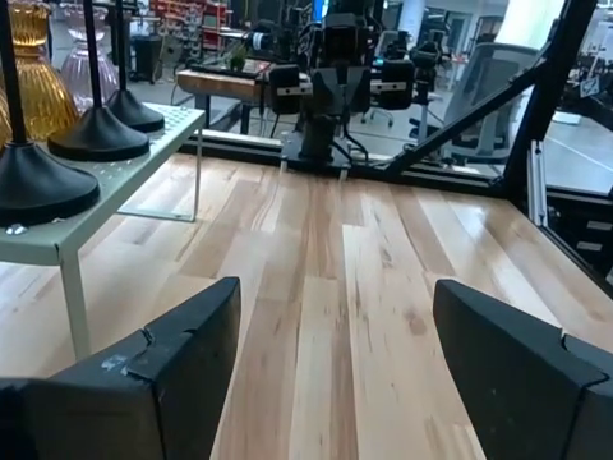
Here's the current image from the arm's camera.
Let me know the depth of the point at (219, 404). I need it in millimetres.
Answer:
86mm
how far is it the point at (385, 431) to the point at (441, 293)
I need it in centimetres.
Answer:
22.1cm
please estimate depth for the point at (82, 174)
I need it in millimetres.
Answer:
228mm
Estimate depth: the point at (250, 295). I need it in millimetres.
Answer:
394mm
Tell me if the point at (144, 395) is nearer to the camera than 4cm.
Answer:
nope
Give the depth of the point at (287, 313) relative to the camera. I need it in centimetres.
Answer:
37.9cm
